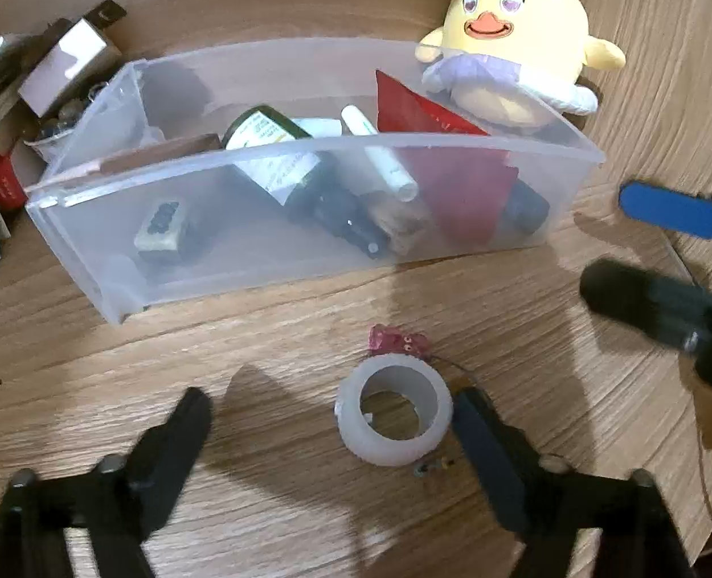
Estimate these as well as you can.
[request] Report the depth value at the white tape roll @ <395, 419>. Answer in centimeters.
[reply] 13.0 centimetres
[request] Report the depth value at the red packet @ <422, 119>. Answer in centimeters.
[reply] 17.6 centimetres
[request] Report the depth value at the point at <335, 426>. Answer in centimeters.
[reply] 12.6 centimetres
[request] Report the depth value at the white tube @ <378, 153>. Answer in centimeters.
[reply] 11.3 centimetres
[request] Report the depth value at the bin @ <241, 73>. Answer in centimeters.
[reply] 20.1 centimetres
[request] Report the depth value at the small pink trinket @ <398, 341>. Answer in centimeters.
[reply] 14.4 centimetres
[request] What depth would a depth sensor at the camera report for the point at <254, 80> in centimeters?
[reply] 21.0 centimetres
